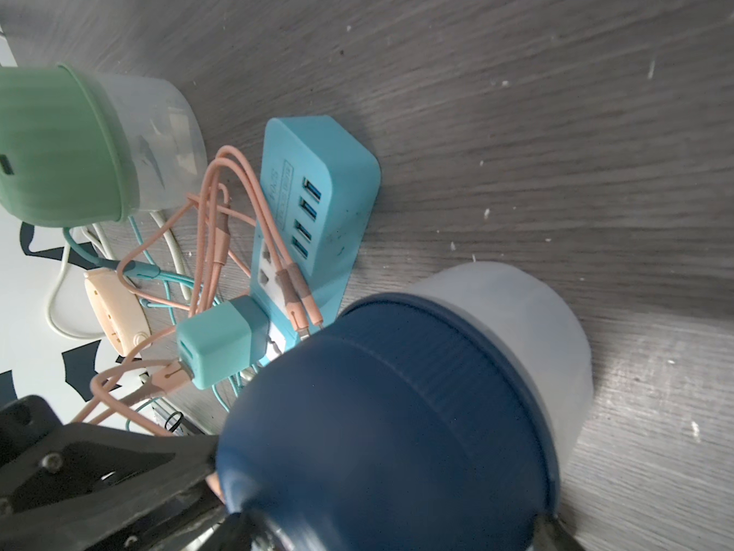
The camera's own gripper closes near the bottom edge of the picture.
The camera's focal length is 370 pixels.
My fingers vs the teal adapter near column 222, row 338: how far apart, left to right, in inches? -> Left by 4.2 inches
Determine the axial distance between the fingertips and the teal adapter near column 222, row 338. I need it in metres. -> 0.119 metres
